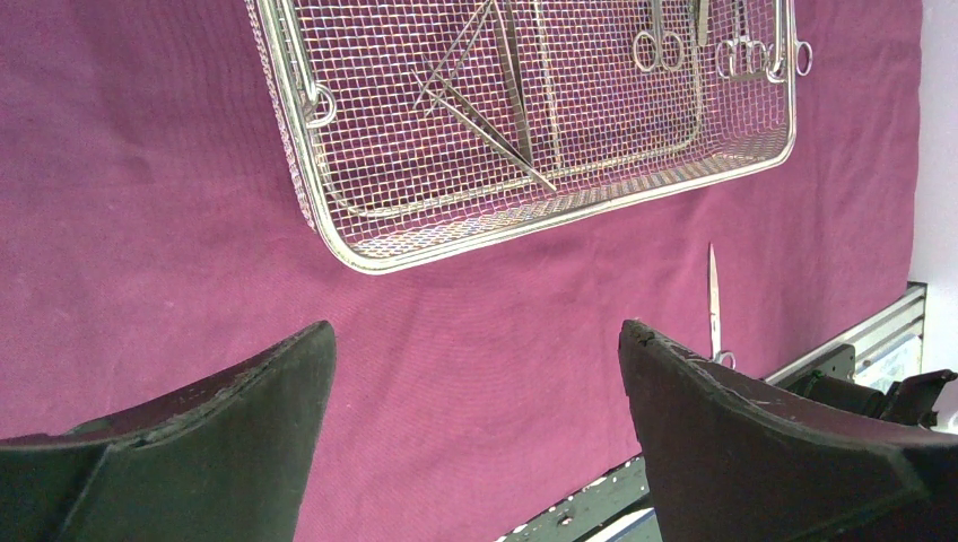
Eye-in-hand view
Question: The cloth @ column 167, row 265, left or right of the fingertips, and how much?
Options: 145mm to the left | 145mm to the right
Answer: 145mm to the left

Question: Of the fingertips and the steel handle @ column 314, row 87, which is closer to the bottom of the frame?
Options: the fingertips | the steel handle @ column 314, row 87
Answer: the fingertips

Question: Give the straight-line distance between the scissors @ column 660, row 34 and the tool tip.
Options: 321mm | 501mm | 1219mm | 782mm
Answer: 321mm

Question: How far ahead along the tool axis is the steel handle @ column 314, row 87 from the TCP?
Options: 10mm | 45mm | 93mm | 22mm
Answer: 93mm

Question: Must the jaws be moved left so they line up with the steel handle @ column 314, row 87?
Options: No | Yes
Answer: Yes

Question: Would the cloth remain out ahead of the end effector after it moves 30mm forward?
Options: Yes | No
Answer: Yes

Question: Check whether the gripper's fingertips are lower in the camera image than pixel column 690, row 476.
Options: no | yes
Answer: no

